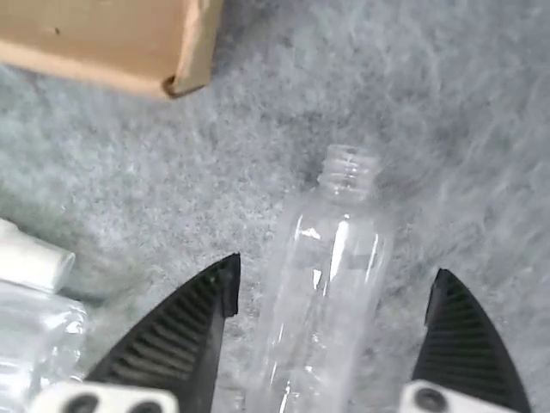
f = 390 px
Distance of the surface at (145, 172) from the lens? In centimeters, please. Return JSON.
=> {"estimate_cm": 15.3}
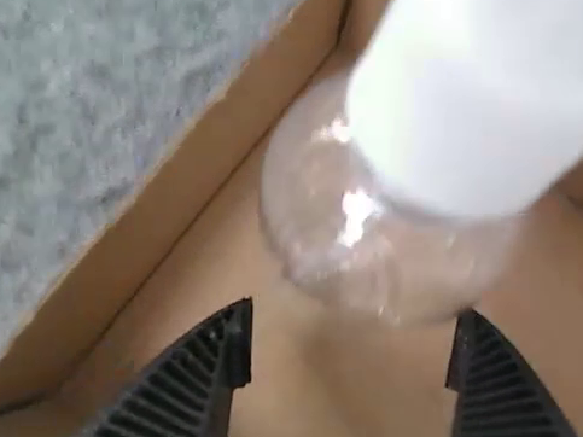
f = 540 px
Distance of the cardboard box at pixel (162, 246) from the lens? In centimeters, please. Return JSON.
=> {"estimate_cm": 19.8}
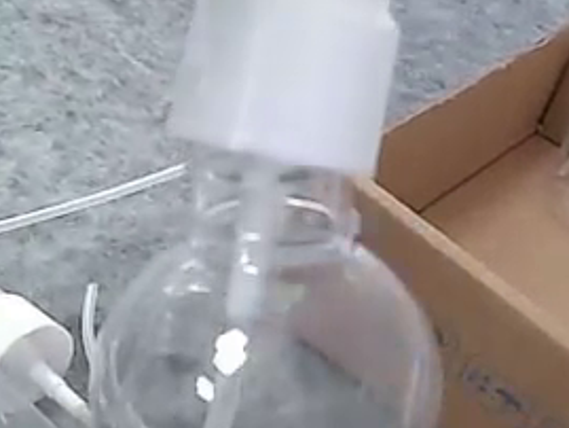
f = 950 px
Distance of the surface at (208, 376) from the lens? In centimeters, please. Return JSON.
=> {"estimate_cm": 11.2}
